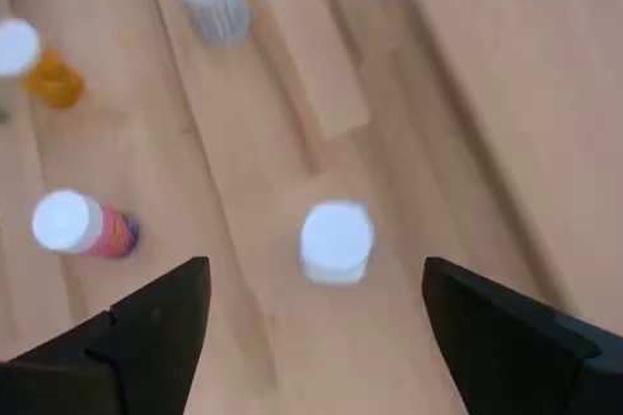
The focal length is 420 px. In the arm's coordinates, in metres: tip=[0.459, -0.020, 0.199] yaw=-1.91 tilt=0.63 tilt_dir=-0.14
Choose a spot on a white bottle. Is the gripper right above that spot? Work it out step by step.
White bottle: pixel (334, 240)
Spot straight below the gripper: (335, 298)
Offset right in the image ≈ 0.001 m
Offset up in the image ≈ 0.029 m
Image right, in the arm's axes = (cos(yaw), sin(yaw)) = (cos(-1.91), sin(-1.91)) = (-0.333, -0.943)
Image up, in the arm's axes = (-sin(yaw), cos(yaw)) = (0.943, -0.333)
Move = offset right * image right + offset up * image up = 0.001 * (-0.333, -0.943) + 0.029 * (0.943, -0.333) = (0.027, -0.011) m
Goal = tip + move = (0.459, -0.020) + (0.027, -0.011) = (0.486, -0.031) m
Distance to move = sqrt(0.027^2 + (-0.011)^2) = 0.029 m
Lined up (within 0.02 m)? 0.029 >= 0.02, so no
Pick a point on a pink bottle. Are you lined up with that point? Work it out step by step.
Pink bottle: pixel (85, 224)
Spot straight below the gripper: (335, 298)
Offset right in the image ≈ -0.150 m
Offset up in the image ≈ 0.041 m
Image right, in the arm's axes = (cos(yaw), sin(yaw)) = (cos(-1.91), sin(-1.91)) = (-0.333, -0.943)
Image up, in the arm's axes = (-sin(yaw), cos(yaw)) = (0.943, -0.333)
Move = offset right * image right + offset up * image up = -0.150 * (-0.333, -0.943) + 0.041 * (0.943, -0.333) = (0.089, 0.128) m
Goal = tip + move = (0.459, -0.020) + (0.089, 0.128) = (0.548, 0.108) m
Distance to move = sqrt(0.089^2 + 0.128^2) = 0.156 m
Lined up (within 0.02 m)? 0.156 >= 0.02, so no
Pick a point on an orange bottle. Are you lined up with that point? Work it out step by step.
Orange bottle: pixel (38, 66)
Spot straight below the gripper: (335, 298)
Offset right in the image ≈ -0.218 m
Offset up in the image ≈ 0.168 m
Image right, in the arm's axes = (cos(yaw), sin(yaw)) = (cos(-1.91), sin(-1.91)) = (-0.333, -0.943)
Image up, in the arm's axes = (-sin(yaw), cos(yaw)) = (0.943, -0.333)
Move = offset right * image right + offset up * image up = -0.218 * (-0.333, -0.943) + 0.168 * (0.943, -0.333) = (0.231, 0.150) m
Goal = tip + move = (0.459, -0.020) + (0.231, 0.150) = (0.690, 0.130) m
Distance to move = sqrt(0.231^2 + 0.150^2) = 0.275 m
Lined up (within 0.02 m)? 0.275 >= 0.02, so no
